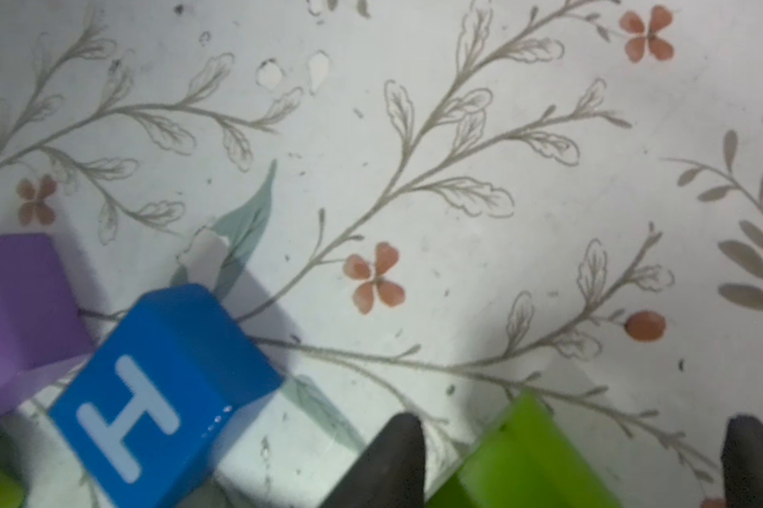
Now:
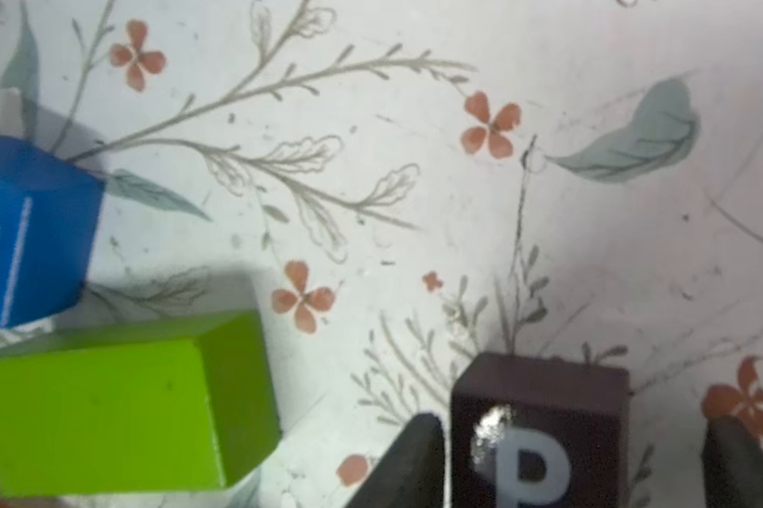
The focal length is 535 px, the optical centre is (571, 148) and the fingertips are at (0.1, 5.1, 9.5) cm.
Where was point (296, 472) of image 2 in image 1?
out of view
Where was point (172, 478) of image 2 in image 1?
out of view
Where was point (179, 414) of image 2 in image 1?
out of view
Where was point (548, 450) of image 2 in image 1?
out of view
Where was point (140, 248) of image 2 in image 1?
[292, 466]
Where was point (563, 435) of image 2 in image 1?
out of view
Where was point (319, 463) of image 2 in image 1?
out of view
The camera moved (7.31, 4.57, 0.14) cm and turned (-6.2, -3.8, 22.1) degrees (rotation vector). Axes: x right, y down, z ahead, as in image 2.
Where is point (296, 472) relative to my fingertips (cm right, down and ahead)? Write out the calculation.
Same point in image 1: out of view, so can't triangulate
Depth ≈ 11.8 cm
Right of the camera ≈ -6.1 cm
Down from the camera ≈ 6.7 cm
From the fingertips = (right, down, depth) − fingertips = (-6.1, 6.7, 11.8) − (0.1, 5.1, 9.5) = (-6.2, 1.6, 2.3) cm
Is that point where the fingertips would close? no
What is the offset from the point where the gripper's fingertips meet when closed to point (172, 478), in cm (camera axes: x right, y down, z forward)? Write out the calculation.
Same point in image 1: out of view, so can't triangulate
Depth ≈ 10.7 cm
Right of the camera ≈ -8.0 cm
Down from the camera ≈ 6.2 cm
From the fingertips = (right, down, depth) − fingertips = (-8.0, 6.2, 10.7) − (0.1, 5.1, 9.5) = (-8.1, 1.1, 1.2) cm
Is that point where the fingertips would close? no
